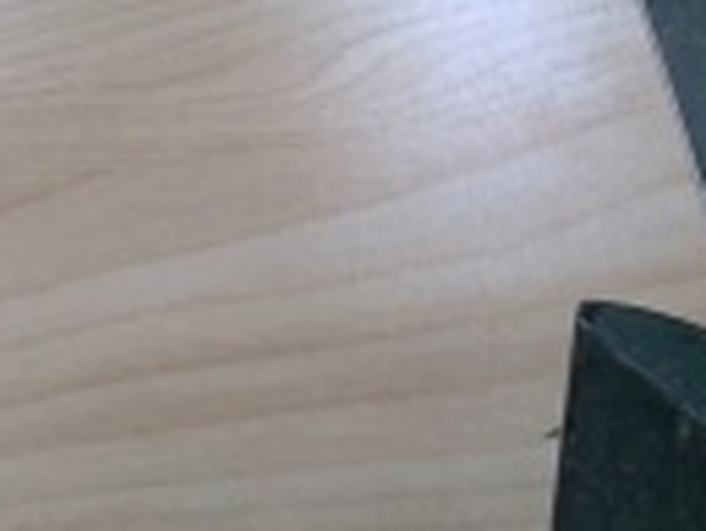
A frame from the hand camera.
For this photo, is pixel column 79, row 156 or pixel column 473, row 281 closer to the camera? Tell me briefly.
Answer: Pixel column 473, row 281, by the look of it.
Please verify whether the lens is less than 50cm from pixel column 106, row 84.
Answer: Yep
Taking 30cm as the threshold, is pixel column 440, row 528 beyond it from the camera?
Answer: Nope
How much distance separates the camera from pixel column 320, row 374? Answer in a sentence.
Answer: The camera is 16.1cm from pixel column 320, row 374.
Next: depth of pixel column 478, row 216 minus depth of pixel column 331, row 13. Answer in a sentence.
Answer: My estimate is -3.7cm.
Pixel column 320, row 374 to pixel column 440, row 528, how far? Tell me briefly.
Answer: ~2.8cm
